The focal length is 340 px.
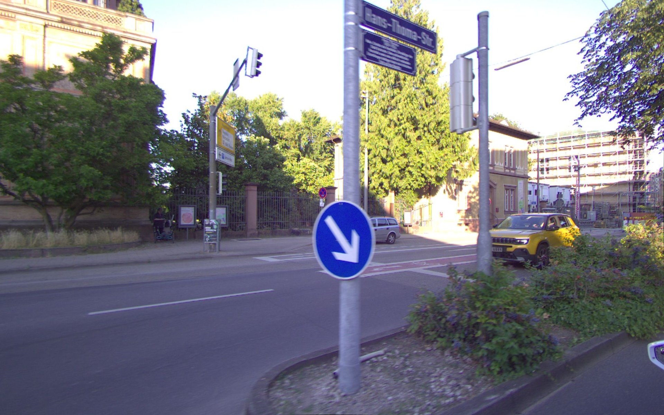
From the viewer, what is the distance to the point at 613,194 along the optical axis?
229ft

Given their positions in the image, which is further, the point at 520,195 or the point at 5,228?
the point at 520,195

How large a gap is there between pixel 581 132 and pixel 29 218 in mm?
89365

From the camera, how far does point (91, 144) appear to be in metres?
11.5

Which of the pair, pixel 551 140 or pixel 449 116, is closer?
pixel 449 116

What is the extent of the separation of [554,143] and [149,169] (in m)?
84.0

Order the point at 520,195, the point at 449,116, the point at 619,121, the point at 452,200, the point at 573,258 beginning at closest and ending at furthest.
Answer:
the point at 449,116
the point at 573,258
the point at 619,121
the point at 452,200
the point at 520,195

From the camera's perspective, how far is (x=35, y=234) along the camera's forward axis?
463 inches

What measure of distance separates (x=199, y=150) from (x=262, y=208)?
5.97 meters

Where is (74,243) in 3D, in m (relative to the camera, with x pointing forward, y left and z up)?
(12.21, 9.32, -1.14)

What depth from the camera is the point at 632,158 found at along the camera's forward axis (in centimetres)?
6914

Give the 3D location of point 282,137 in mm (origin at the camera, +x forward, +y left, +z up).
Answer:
(50051, 7608, 10241)

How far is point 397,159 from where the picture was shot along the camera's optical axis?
24276mm

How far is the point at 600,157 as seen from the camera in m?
70.0

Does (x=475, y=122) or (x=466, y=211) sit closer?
(x=475, y=122)

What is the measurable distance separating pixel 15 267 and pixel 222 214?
31.5 ft

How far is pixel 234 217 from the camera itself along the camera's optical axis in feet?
74.3

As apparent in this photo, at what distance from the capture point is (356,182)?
26.1 metres

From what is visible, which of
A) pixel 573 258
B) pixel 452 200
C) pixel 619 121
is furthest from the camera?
pixel 452 200

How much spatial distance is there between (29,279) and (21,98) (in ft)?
20.6

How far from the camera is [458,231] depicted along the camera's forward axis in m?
27.6

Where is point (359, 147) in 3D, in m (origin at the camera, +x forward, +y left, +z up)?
(27.12, -2.01, 4.78)

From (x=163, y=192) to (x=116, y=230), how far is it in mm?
2468
